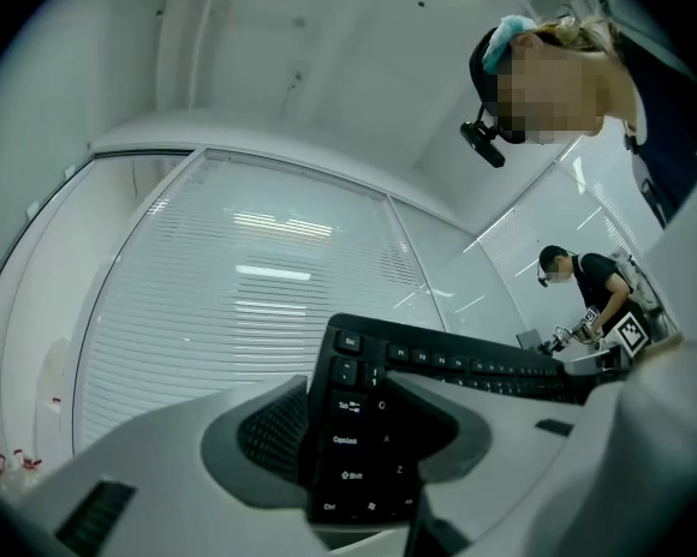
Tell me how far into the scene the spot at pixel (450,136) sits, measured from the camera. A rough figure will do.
~6 ft.

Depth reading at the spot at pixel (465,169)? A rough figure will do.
~6 ft.

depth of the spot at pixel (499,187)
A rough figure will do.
~5 ft.

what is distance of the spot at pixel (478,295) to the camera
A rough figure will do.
~3 ft.

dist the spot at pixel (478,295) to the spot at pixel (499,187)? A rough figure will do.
~4 ft.

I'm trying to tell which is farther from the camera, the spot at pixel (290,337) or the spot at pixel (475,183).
The spot at pixel (475,183).

